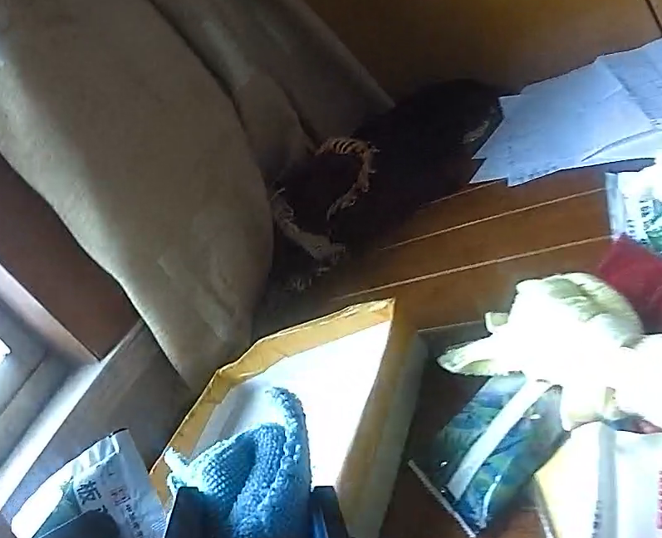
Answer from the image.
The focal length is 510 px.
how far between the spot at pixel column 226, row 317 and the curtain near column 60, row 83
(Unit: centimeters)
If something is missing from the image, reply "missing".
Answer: Straight line: 25.5 cm.
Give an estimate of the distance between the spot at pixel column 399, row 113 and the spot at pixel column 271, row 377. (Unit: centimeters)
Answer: Somewhere around 42.0 cm.
